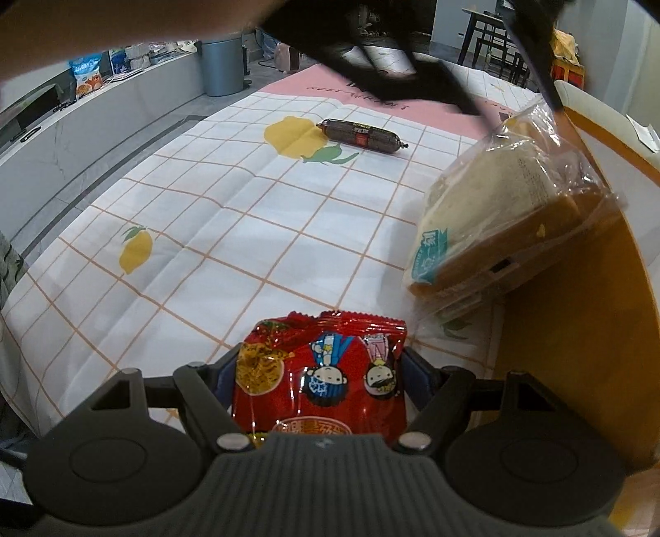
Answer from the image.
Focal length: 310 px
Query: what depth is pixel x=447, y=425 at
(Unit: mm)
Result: Roughly 61 mm from the viewpoint.
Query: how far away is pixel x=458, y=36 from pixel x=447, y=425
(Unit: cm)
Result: ~515 cm
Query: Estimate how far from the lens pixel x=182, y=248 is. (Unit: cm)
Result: Pixel x=182, y=248 sits about 20 cm away.
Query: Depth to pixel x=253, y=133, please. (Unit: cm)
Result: It's about 31 cm away.
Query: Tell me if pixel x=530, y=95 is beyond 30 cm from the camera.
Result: Yes
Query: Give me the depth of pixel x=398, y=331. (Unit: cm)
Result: Roughly 12 cm.
